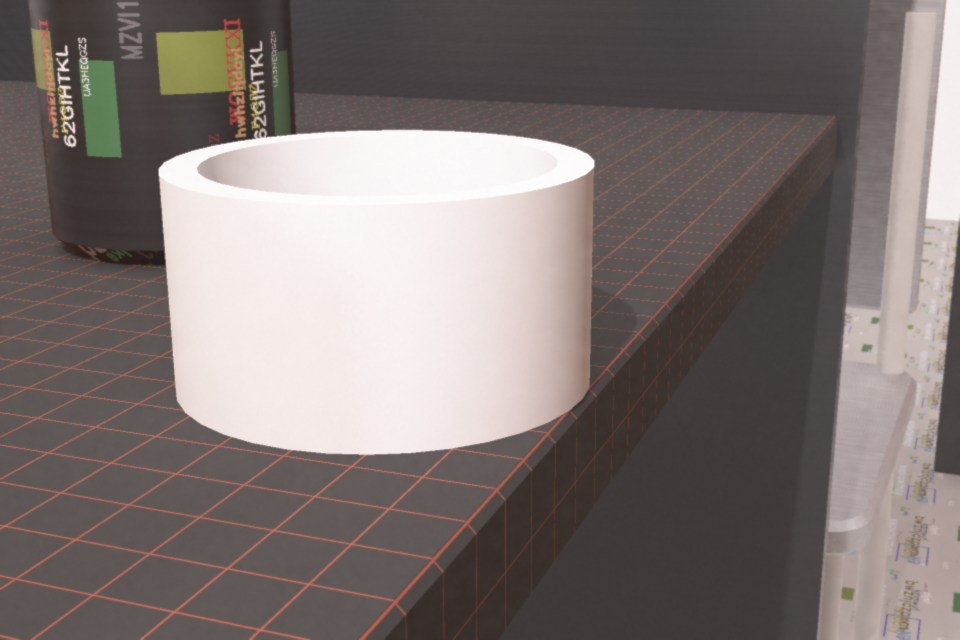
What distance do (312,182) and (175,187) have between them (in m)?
0.06

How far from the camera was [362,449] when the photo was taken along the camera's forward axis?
24.3cm

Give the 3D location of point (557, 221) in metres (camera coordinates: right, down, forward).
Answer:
(0.015, -0.019, 0.250)

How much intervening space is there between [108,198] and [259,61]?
59 mm

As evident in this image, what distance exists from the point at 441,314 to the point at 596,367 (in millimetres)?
64

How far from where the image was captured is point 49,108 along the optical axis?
379 mm

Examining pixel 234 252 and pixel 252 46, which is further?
pixel 252 46

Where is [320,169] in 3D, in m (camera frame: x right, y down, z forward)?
(-0.038, -0.036, 0.308)

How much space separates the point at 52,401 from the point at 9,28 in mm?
676

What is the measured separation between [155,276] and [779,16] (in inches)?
17.03

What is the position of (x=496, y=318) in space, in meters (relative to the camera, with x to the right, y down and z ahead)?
(0.003, 0.000, 0.244)

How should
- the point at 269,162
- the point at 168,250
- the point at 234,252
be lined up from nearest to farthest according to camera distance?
the point at 234,252
the point at 168,250
the point at 269,162

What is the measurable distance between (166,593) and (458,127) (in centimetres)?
48.8

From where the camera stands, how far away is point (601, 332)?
0.32 metres

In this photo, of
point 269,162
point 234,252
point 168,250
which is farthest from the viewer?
point 269,162

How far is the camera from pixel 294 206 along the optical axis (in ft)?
0.76

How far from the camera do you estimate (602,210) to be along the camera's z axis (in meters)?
0.46

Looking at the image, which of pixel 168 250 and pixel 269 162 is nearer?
pixel 168 250

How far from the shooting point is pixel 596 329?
320 millimetres

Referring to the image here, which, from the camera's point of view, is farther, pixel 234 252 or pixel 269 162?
pixel 269 162

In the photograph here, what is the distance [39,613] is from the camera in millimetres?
187

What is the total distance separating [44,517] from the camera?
218 millimetres

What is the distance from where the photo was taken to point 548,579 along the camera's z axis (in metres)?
0.83
